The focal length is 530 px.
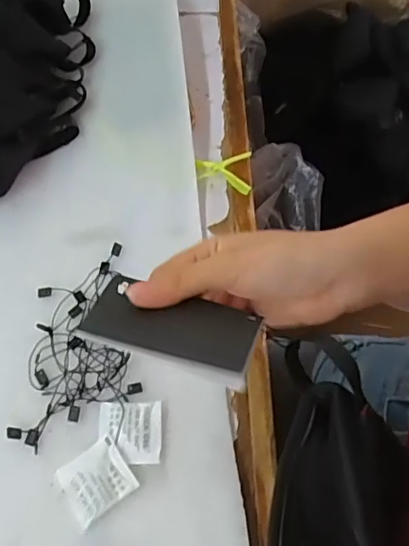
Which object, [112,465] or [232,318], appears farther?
[112,465]

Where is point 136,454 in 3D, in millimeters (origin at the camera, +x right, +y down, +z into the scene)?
(-46, 120, 369)

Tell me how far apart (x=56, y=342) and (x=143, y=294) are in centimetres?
13.7

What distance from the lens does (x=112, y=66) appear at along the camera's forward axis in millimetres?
488

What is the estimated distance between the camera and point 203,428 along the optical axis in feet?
1.246

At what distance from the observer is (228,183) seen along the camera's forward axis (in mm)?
463

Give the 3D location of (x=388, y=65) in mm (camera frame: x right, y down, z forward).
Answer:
(293, -330, 827)

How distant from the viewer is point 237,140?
1.585 feet

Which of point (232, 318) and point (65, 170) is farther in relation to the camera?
point (65, 170)

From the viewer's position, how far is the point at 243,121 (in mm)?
491

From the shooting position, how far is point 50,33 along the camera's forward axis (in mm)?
471

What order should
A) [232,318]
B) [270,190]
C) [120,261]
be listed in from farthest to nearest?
1. [270,190]
2. [120,261]
3. [232,318]

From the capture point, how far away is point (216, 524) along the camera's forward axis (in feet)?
1.157

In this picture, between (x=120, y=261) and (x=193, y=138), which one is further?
(x=193, y=138)

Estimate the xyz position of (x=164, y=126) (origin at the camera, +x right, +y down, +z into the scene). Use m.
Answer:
(-0.037, -0.134, 0.479)

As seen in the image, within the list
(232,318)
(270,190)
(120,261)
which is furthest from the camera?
(270,190)

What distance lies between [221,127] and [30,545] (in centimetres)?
35.9

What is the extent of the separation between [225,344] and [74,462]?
162 mm

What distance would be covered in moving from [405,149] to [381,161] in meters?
0.048

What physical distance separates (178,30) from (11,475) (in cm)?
42.8

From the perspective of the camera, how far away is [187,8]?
21.79 inches

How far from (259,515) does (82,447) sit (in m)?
0.124

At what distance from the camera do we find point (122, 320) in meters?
0.282
